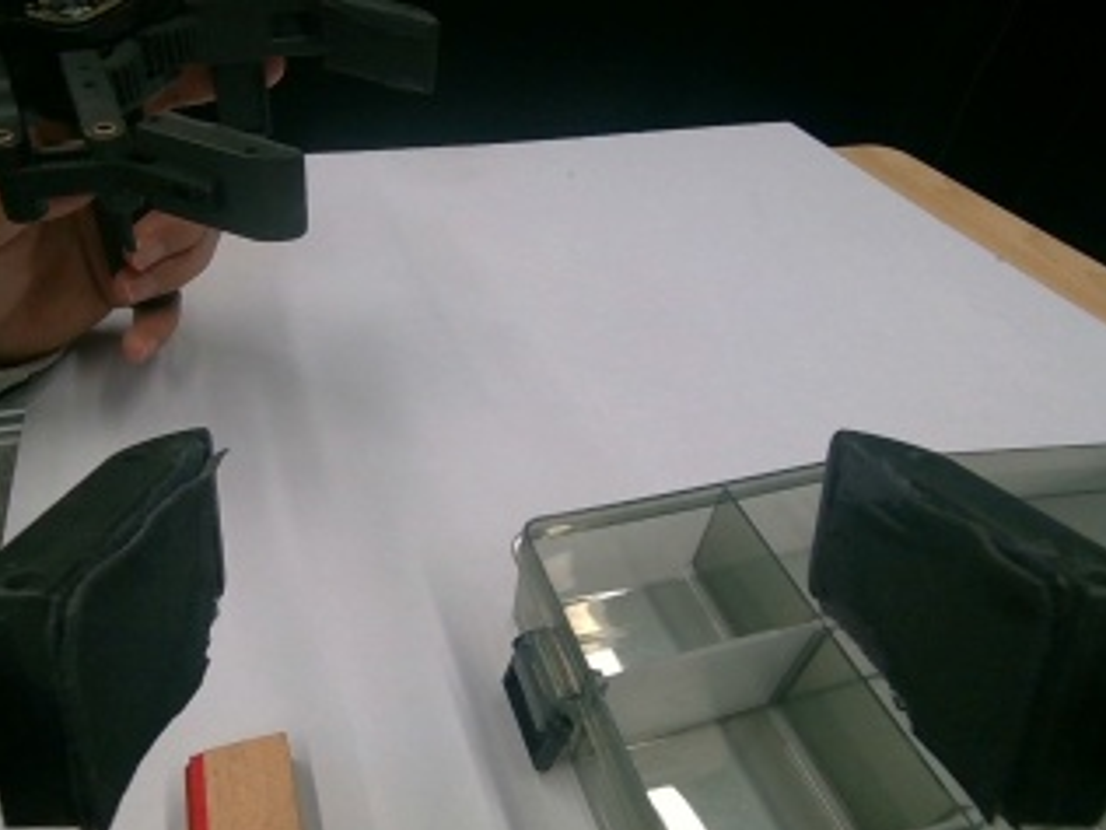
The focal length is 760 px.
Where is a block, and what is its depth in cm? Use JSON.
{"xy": [246, 789], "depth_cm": 17.7}
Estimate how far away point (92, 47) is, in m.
0.21
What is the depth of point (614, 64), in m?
0.92
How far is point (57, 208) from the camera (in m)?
0.20
